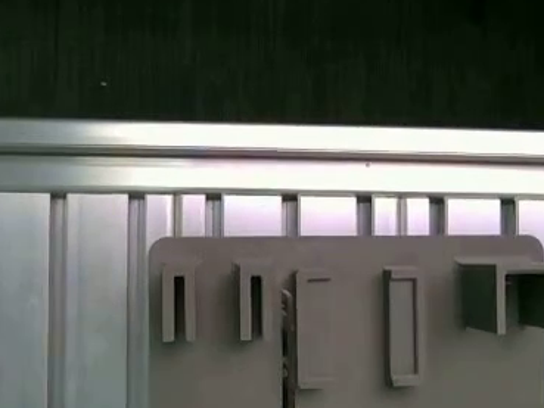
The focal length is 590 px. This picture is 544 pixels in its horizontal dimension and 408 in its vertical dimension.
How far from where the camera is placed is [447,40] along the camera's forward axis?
46.48 inches

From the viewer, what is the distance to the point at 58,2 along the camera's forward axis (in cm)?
110.1

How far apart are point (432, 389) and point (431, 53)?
3.229ft

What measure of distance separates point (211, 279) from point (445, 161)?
0.462 feet

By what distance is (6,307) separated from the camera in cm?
28.6

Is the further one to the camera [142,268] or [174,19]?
[174,19]

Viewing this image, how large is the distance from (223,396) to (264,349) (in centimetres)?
3.1

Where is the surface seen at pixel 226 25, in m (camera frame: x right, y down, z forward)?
(-0.087, -0.337, 1.131)

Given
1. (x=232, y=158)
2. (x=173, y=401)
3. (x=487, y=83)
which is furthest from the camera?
(x=487, y=83)

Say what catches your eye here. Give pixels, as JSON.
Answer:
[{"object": "ram", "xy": [286, 373]}]

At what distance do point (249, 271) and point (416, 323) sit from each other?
8.8 cm

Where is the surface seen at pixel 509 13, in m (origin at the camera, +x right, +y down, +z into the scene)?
(0.472, -0.378, 1.204)

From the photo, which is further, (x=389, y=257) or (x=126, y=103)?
(x=126, y=103)

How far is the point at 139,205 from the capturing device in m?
0.300

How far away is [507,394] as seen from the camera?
0.992ft

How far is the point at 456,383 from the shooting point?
30.0 centimetres

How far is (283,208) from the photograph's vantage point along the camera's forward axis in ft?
1.012

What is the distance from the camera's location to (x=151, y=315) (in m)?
0.286
